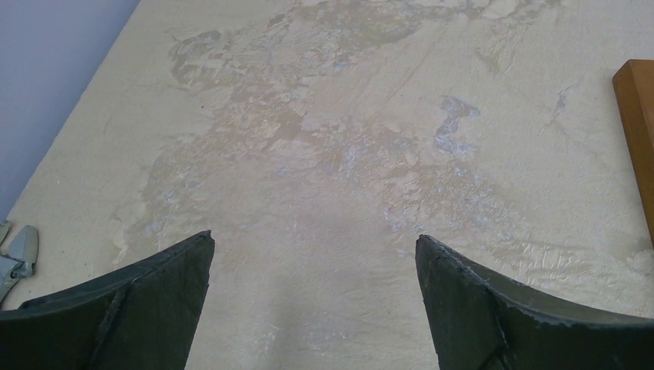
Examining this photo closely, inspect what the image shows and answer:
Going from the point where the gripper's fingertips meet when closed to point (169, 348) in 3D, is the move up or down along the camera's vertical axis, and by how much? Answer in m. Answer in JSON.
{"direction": "down", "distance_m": 0.028}

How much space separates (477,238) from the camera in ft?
0.730

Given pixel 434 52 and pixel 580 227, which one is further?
pixel 434 52

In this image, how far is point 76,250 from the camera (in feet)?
0.800

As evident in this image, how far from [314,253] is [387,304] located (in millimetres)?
59

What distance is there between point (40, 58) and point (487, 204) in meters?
0.395

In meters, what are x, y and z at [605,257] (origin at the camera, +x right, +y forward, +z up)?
(0.175, 0.210, -0.045)

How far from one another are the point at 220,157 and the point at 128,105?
0.117 m

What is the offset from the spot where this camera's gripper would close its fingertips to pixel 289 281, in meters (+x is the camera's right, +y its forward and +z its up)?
(-0.020, 0.072, -0.038)

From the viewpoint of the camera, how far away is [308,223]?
23.8 centimetres

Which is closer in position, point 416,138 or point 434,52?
point 416,138

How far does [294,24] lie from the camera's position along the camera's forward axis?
336 mm

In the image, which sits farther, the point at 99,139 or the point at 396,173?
the point at 99,139

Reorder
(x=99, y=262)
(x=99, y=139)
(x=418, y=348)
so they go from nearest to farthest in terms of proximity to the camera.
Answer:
1. (x=418, y=348)
2. (x=99, y=262)
3. (x=99, y=139)

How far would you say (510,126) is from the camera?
0.260 m

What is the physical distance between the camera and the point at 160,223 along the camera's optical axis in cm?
24.8

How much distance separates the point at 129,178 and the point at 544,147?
0.329 meters

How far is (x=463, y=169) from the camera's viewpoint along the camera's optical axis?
246 mm

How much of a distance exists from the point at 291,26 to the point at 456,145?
0.205 meters

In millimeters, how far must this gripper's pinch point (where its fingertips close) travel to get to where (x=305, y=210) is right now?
96

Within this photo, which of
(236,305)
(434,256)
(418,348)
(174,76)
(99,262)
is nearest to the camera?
(434,256)

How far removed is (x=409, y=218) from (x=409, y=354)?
0.284 ft

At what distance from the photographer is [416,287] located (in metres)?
0.212

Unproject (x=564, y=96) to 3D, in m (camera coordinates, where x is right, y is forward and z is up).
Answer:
(0.190, 0.268, 0.075)

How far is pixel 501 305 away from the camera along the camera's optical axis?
77 mm

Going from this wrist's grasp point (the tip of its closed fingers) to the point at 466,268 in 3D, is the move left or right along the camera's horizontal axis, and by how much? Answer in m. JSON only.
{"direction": "right", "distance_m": 0.050}

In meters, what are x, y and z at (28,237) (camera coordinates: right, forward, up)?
(-0.227, 0.244, -0.037)
